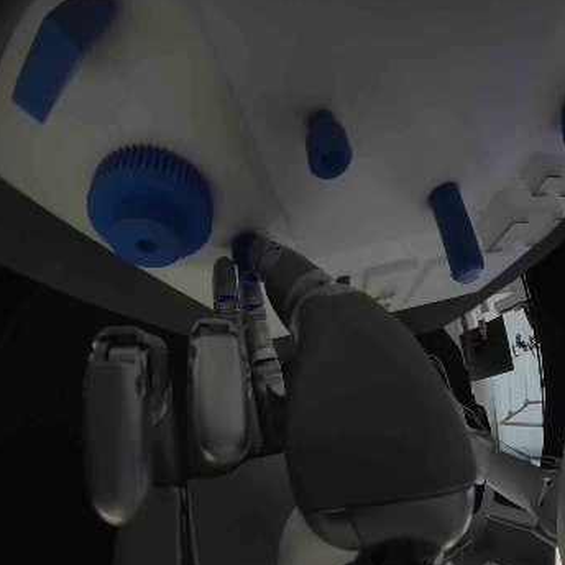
**Question:** I need to know which of the spot at pixel <209, 242> and the spot at pixel <478, 153> is farther from the camera.
**Answer:** the spot at pixel <209, 242>

**Question:** How far does the spot at pixel <440, 204> lie from the point of view of this shot?
**Answer:** approximately 89 mm

**Question:** depth of the spot at pixel <201, 140>
**Answer:** approximately 80 mm

**Question:** The spot at pixel <222, 176> — depth?
**Answer:** approximately 97 mm

**Question:** I'd like the distance from the camera to the spot at pixel <480, 334>.
**Answer:** approximately 1202 mm

